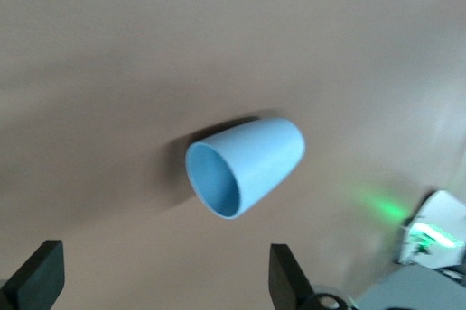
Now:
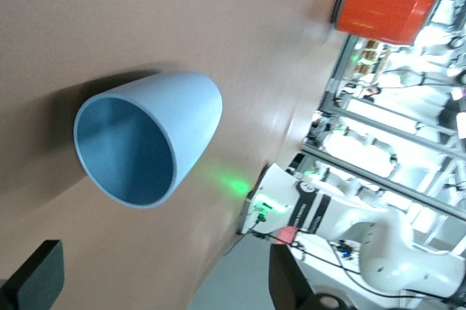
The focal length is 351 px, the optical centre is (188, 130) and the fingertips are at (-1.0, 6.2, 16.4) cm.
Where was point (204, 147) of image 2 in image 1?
[278, 181]
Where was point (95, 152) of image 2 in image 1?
[201, 178]
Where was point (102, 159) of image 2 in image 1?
[206, 183]
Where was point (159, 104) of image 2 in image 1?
[235, 150]
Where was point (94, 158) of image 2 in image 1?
[201, 182]
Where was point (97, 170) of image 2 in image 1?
[203, 190]
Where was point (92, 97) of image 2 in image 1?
[193, 144]
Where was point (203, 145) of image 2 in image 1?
[277, 180]
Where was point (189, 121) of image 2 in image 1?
[260, 161]
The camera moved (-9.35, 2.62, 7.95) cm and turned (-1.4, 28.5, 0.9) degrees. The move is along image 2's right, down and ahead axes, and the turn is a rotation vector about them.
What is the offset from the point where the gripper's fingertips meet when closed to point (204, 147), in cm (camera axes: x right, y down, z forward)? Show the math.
Same point in image 1: (278, 181)
Lens distortion: small
Corrected for the turn = (278, 181) rotated by (1.4, -28.5, -0.9) degrees = (100, 172)
Shift in x = 100 - 204 = -104 px
Pixels from centre = 100 - 188 = -88 px
Depth = (focal length × move right - pixels from centre × move ahead) / shift = (351 × (-9.35) - (-88) × 7.95) / (-104) = (-3281.85 - (-699.6)) / (-104) = -2582.25 / (-104) = 24.8 cm
Right of the camera = (x - centre x) × depth / focal length = (204 - 188) × 24.8 / 351 = 1.1 cm
Down from the camera = (y - centre y) × depth / focal length = (147 - 130) × 24.8 / 351 = 1.2 cm
Offset = (right, down, depth) - fingertips = (1.1, 1.2, 24.8) - (-1.0, 6.2, 16.4) = (2.1, -5.0, 8.4) cm
Would closing now pinch that exact spot? no
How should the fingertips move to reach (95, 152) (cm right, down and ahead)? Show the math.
Same point in image 1: (201, 178)
Lens distortion: small
Corrected for the turn = (201, 178) rotated by (1.4, -28.5, -0.9) degrees = (15, 175)
Shift in x = 15 - 95 = -80 px
Pixels from centre = 15 - 188 = -173 px
Depth = (focal length × move right - pixels from centre × move ahead) / shift = (351 × (-9.35) - (-173) × 7.95) / (-80) = (-3281.85 - (-1375.35)) / (-80) = -1906.5 / (-80) = 23.8 cm
Right of the camera = (x - centre x) × depth / focal length = (95 - 188) × 23.8 / 351 = -6.3 cm
Down from the camera = (y - centre y) × depth / focal length = (152 - 130) × 23.8 / 351 = 1.5 cm
Offset = (right, down, depth) - fingertips = (-6.3, 1.5, 23.8) - (-1.0, 6.2, 16.4) = (-5.3, -4.7, 7.4) cm
Would closing now pinch that exact spot? no
